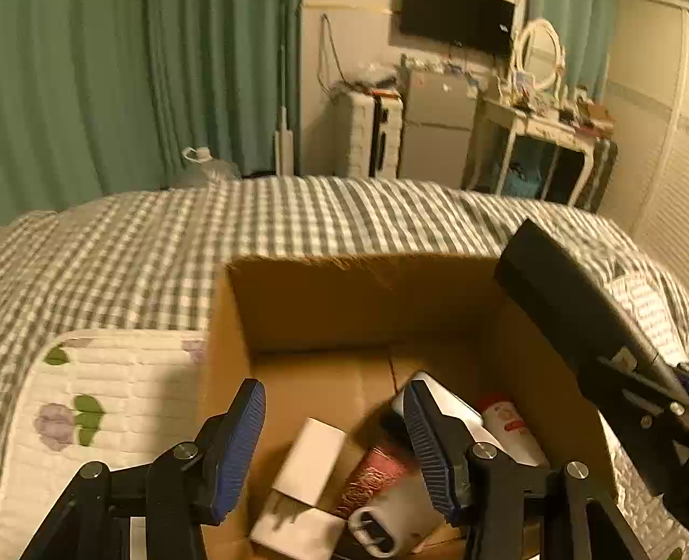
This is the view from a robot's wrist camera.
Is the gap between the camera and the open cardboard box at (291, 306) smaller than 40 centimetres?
yes
